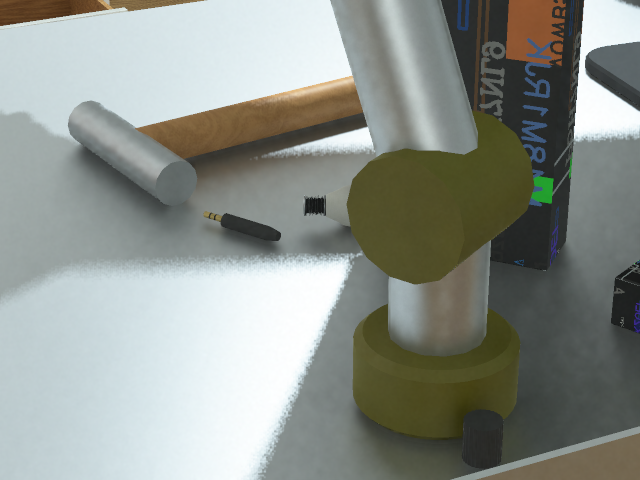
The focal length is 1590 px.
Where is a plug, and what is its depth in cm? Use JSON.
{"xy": [245, 226], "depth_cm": 85.7}
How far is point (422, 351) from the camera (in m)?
0.678
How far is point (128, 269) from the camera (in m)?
0.825
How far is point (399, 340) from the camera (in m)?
0.685
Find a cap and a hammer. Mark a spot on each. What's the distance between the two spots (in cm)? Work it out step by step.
Cap: at (482, 438), depth ≈ 65.7 cm
Hammer: at (203, 133), depth ≈ 94.1 cm
Difference across the image ≈ 19.9 cm
Depth difference = 94.1 − 65.7 = 28.4 cm
Straight-line distance = √(difference across the image² + depth difference²) = √(19.9² + 28.4²) = 34.7 cm
